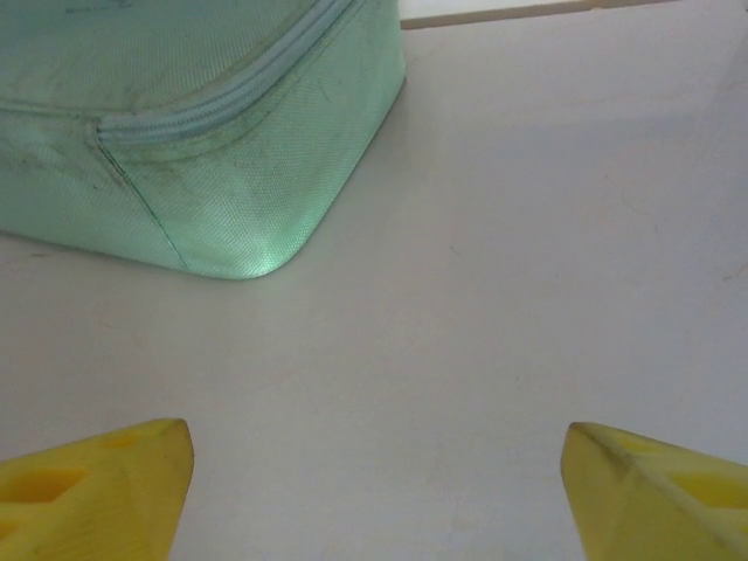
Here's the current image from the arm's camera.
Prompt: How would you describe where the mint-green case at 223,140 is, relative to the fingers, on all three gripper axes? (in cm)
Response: Left by 5.6 centimetres, up by 4.3 centimetres, forward by 10.0 centimetres.

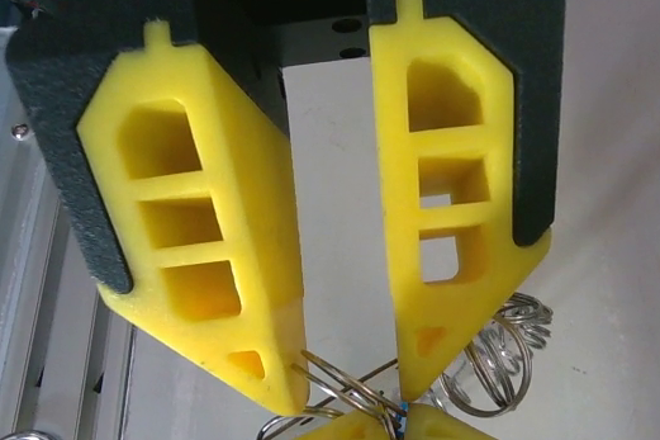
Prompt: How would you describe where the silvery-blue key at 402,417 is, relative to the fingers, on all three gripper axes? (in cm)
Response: Right by 0.1 centimetres, up by 1.0 centimetres, back by 0.6 centimetres.

